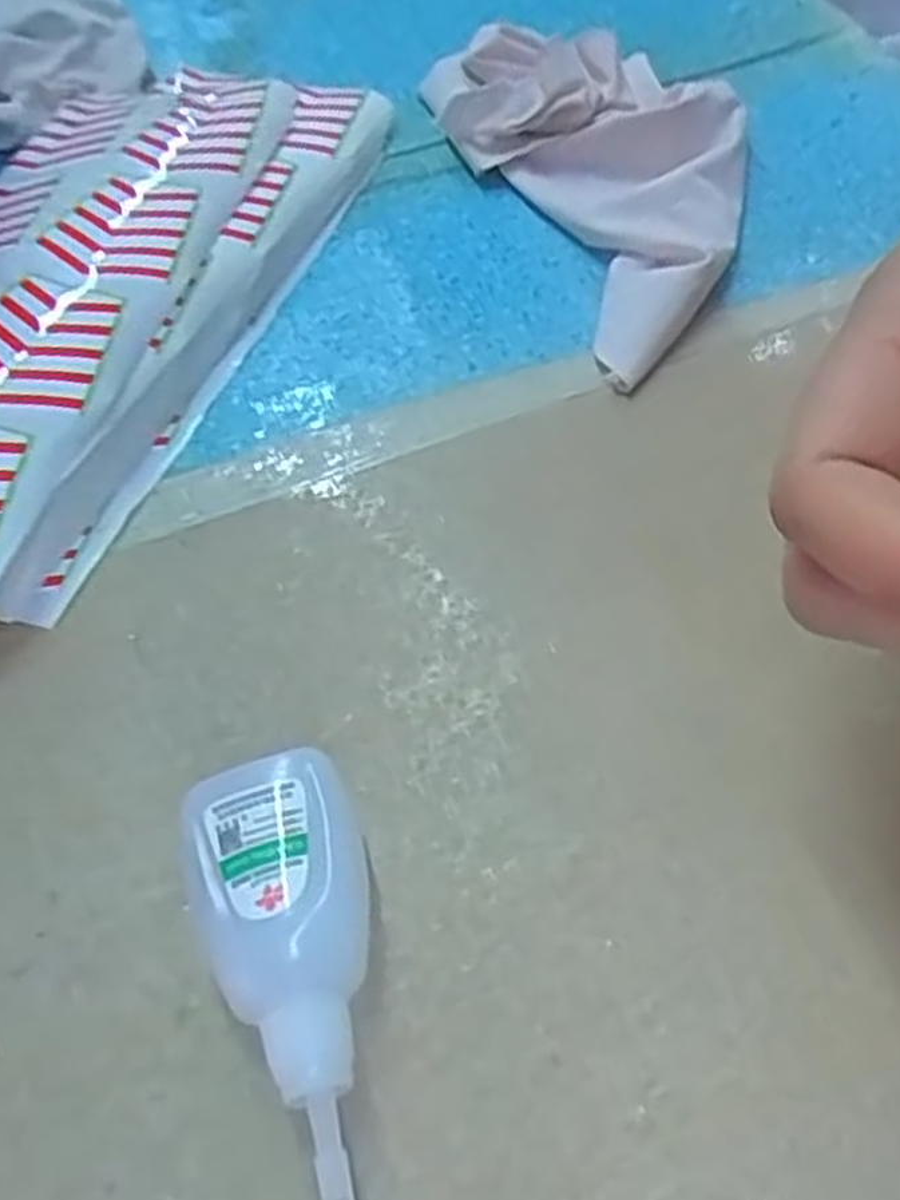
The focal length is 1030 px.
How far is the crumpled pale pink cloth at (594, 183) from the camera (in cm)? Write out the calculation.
Endpoints: (480, 29), (683, 333)
True size ≈ 12.1 cm
Size in pixels = √((683 - 480)² + (333 - 29)²) = 366 px
Depth = focal length × true size / size in pixels = 1030 × 12.1 / 366 = 34.1 cm
